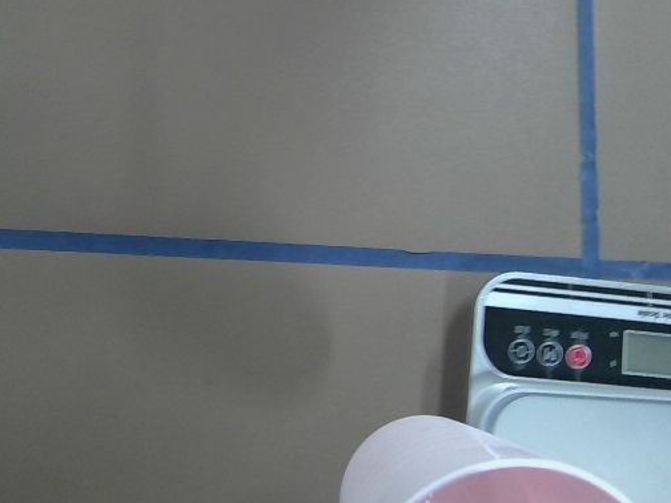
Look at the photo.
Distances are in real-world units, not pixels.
1. Based on this photo, what's the distance between point (381,4) and point (143,213)?
17.2 cm.
2. Depth reading at point (463,401)?
32.1 cm.
3. From this vantage point, how far off is point (650,379)?
31.3 cm.
4. Range to point (381,4)?
34.3 cm.
5. Can you tell how far point (143,213) is from the camera?
31.4 cm.
